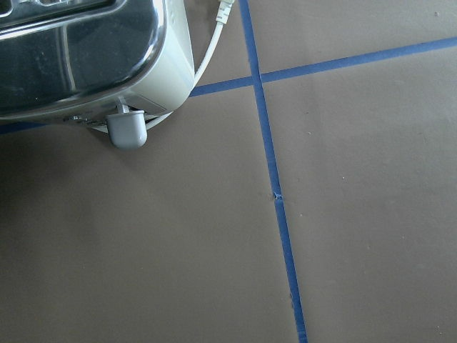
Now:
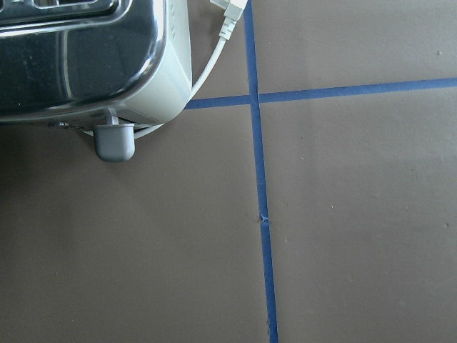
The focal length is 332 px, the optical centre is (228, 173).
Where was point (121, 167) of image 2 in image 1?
[135, 160]
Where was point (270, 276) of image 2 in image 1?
[288, 251]
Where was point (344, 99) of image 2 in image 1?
[345, 70]
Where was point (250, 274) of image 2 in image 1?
[269, 250]
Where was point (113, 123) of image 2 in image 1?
[124, 111]
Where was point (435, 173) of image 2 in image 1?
[444, 134]
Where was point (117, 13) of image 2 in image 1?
[118, 3]
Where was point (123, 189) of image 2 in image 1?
[139, 180]
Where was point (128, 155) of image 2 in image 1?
[141, 141]
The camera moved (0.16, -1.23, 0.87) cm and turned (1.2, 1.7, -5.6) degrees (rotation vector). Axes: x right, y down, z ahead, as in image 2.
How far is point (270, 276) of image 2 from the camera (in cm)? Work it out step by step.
Match in image 1: (288, 251)
Lens distortion: small
With the camera's turn undone = (288, 251) rotated by (-1.2, -1.7, 5.6) degrees = (270, 263)
Parallax in y = 263 - 276 = -13 px
Pixels from centre = 263 - 173 = 90 px
Depth = (focal length × move down - pixels from centre × move ahead) / parallax = (332 × (-1.23) - 90 × 0.87) / (-13) = (-408.36 - 78.3) / (-13) = -486.66 / (-13) = 37.4 cm
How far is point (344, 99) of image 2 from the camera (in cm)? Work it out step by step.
Match in image 1: (345, 70)
Lens distortion: small
With the camera's turn undone = (345, 70) rotated by (-1.2, -1.7, 5.6) degrees = (342, 90)
Parallax in y = 90 - 99 = -9 px, too small to triangulate
Depth by eye ≈ 36.4 cm
